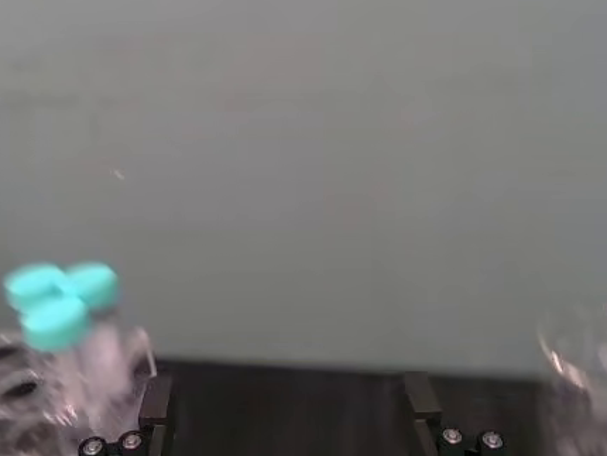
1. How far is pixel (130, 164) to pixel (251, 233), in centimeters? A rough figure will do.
18
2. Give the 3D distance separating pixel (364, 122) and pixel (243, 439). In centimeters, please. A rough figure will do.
38
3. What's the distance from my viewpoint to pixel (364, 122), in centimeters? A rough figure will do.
63
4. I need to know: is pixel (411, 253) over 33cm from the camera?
yep
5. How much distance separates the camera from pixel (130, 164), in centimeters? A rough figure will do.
69
